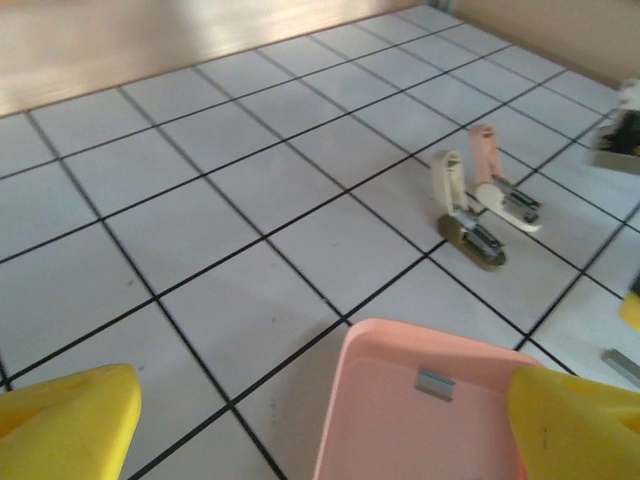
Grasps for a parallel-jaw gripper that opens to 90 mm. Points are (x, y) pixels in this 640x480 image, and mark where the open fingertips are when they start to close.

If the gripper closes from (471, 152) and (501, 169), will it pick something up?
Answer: No

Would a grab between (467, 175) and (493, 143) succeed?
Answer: Yes

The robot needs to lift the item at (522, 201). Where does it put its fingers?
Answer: [[458, 144], [516, 178]]

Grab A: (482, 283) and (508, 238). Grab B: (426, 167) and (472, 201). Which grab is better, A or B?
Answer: B

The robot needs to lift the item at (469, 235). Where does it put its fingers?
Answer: [[421, 202], [469, 172]]

